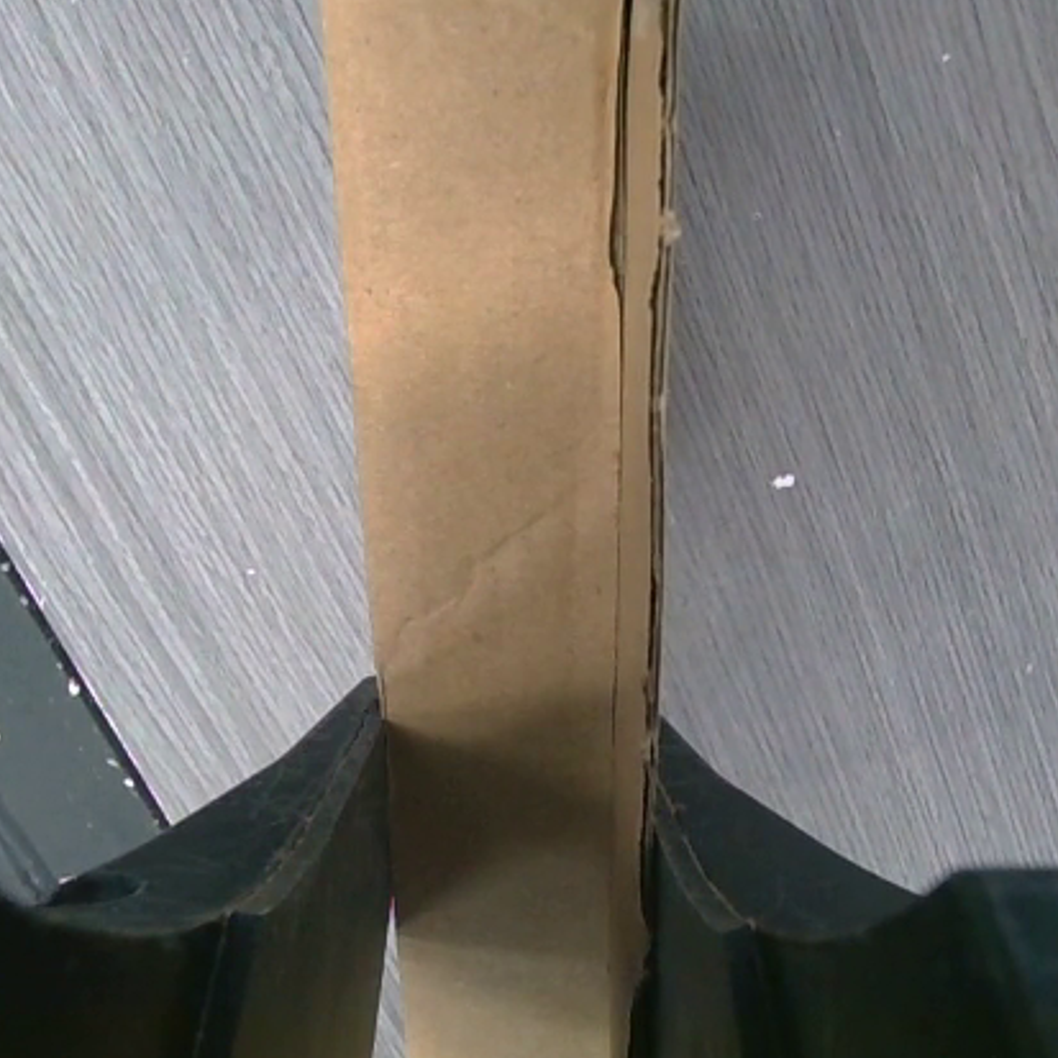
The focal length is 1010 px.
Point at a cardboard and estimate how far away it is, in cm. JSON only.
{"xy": [498, 98], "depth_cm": 9.2}
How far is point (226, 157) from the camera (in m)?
0.224
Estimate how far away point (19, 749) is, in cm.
27.8
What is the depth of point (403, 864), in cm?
12.2
